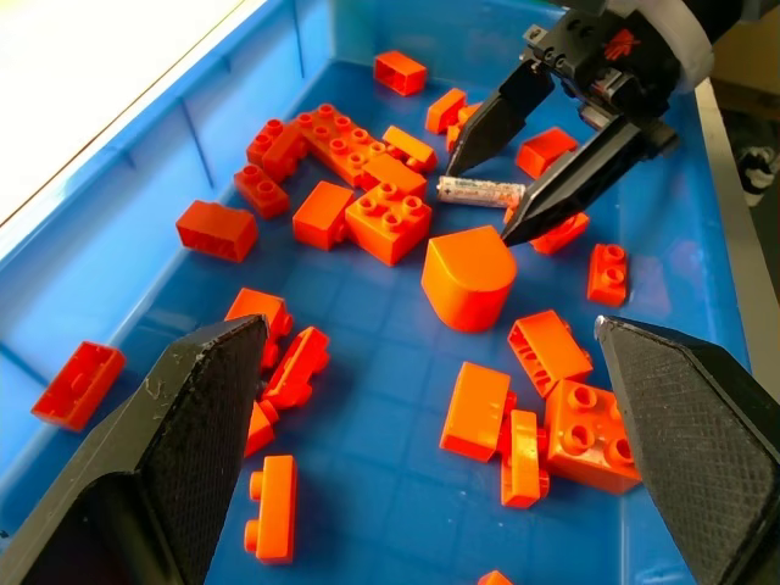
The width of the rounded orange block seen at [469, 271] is 41 millimeters.
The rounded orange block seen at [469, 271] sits 192 millimeters from the camera.
